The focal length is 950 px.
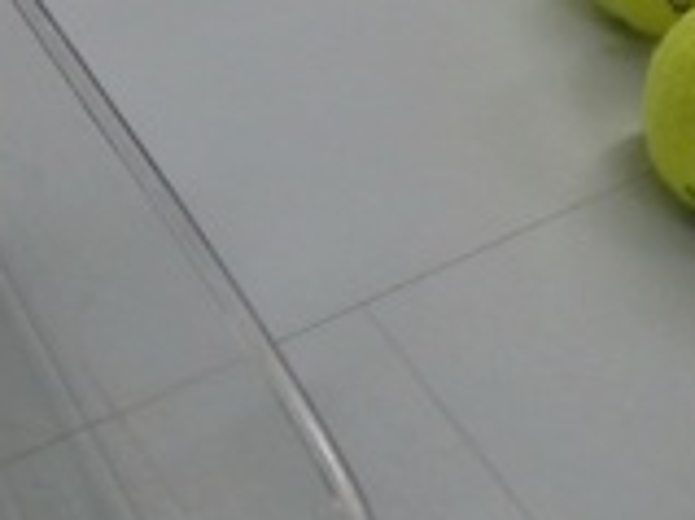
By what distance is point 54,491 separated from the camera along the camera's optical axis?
173mm

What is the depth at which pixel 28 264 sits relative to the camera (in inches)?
8.00

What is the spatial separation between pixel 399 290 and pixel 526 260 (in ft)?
0.121

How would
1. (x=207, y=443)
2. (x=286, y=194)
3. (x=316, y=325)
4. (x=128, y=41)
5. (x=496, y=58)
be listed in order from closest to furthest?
1. (x=207, y=443)
2. (x=316, y=325)
3. (x=286, y=194)
4. (x=128, y=41)
5. (x=496, y=58)

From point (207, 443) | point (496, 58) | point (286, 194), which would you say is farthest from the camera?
point (496, 58)

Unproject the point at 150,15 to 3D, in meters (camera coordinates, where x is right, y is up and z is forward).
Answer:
(-0.056, 0.069, 0.265)

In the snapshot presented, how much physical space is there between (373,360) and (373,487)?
1.19 inches

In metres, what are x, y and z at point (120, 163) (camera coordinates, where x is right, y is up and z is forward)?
(-0.031, 0.013, 0.127)

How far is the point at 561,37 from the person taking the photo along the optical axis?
0.999 ft

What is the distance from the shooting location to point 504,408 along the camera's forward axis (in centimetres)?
20.9

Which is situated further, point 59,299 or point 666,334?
point 666,334

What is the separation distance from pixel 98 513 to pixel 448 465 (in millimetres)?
70

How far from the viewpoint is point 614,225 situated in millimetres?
255

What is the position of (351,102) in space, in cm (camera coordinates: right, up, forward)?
(0.1, 4.3, 26.1)

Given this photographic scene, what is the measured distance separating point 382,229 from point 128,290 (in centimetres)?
6.5

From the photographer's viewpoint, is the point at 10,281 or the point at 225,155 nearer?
the point at 10,281

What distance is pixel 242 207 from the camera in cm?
22.8

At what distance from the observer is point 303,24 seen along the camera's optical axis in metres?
0.278

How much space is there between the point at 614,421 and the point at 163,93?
13.7 cm

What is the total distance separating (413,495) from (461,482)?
0.037 feet

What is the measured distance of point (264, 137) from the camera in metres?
0.245

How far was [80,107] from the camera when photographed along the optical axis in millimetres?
131
